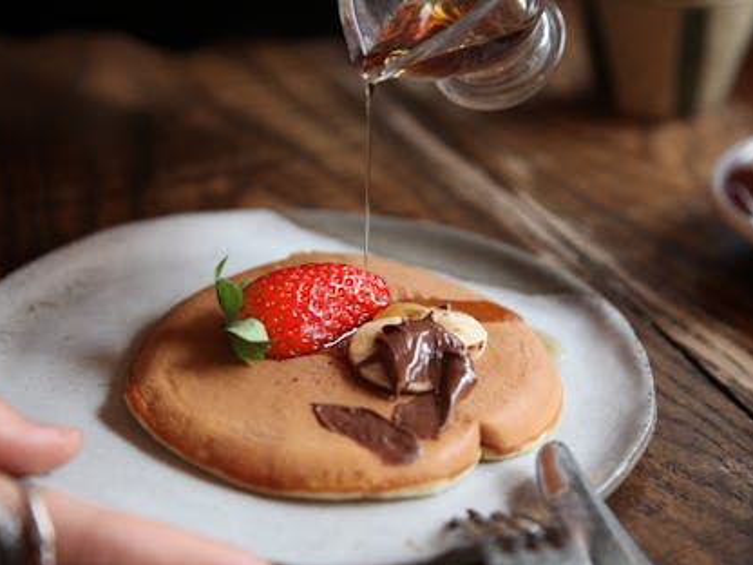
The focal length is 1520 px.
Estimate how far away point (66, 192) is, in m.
0.56
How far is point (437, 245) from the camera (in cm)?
50.4
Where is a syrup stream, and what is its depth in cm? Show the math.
Pixel: (368, 167)
Endpoints: (366, 268), (370, 82)
Span in pixels = √((370 − 366)² + (268 − 82)²) = 186 px
Physical span ≈ 5.6 cm
Depth = focal length × physical span ÷ span in pixels = 1520 × 5.6 ÷ 186 = 45.8 cm
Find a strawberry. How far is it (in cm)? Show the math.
Pixel: (297, 308)
Endpoints: (227, 323), (388, 290)
Span in pixels = √((388 − 227)² + (323 − 290)²) = 164 px
Physical span ≈ 4.6 cm
Depth = focal length × physical span ÷ span in pixels = 1520 × 4.6 ÷ 164 = 42.6 cm
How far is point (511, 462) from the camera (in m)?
0.40
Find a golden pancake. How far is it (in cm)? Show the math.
Pixel: (285, 399)
Endpoints: (129, 399), (560, 399)
Span in pixels = 560 − 129 = 431 px
Physical span ≈ 11.3 cm
Depth = focal length × physical span ÷ span in pixels = 1520 × 11.3 ÷ 431 = 39.9 cm
